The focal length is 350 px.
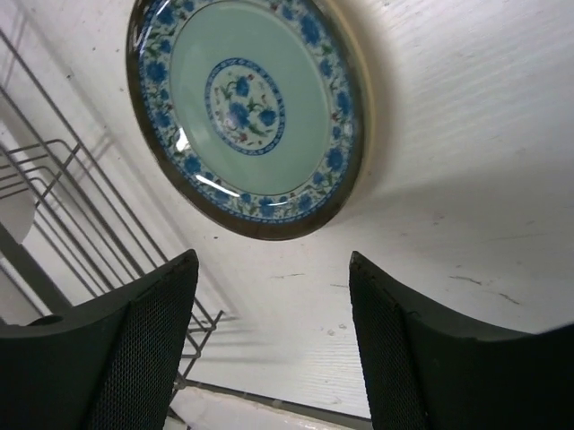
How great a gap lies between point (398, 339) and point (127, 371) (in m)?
0.066

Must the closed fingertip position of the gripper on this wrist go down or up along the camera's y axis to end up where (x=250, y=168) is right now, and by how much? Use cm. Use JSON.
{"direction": "up", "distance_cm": 4.8}

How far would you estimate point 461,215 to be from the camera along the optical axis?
17.3 centimetres

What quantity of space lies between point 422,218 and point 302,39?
10.6 cm

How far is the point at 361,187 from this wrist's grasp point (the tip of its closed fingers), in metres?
0.074

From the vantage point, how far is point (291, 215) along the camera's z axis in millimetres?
210

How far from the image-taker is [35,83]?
1.005ft

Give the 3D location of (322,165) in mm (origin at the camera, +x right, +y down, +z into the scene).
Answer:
(19, -29, 186)

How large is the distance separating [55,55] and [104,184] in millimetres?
115

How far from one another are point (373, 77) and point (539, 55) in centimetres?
6.3

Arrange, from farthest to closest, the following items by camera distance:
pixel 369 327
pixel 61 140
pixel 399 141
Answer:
pixel 61 140 → pixel 399 141 → pixel 369 327

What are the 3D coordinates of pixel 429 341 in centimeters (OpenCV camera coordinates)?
(2.7, 2.3, 6.6)

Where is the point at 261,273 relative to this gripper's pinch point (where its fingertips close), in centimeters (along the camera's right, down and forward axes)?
(-1.4, 2.6, 13.0)

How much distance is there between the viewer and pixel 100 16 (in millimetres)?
230

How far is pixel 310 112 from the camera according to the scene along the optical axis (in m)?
0.175

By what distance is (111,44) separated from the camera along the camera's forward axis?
23.8cm

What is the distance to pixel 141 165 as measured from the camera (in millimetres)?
289

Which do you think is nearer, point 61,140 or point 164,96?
point 164,96

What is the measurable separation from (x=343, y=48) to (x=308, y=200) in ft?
0.268

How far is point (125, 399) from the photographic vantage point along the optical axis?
0.273 feet

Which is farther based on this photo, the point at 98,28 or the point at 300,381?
the point at 300,381

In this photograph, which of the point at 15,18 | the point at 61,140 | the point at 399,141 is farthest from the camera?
the point at 61,140

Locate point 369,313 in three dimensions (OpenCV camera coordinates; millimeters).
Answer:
(26, 30, 112)

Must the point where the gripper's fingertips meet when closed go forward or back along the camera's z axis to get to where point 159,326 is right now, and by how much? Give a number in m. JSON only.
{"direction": "back", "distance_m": 0.045}

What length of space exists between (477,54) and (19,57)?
356 mm

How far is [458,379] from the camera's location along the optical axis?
5.6 centimetres

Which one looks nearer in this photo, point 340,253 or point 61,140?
point 340,253
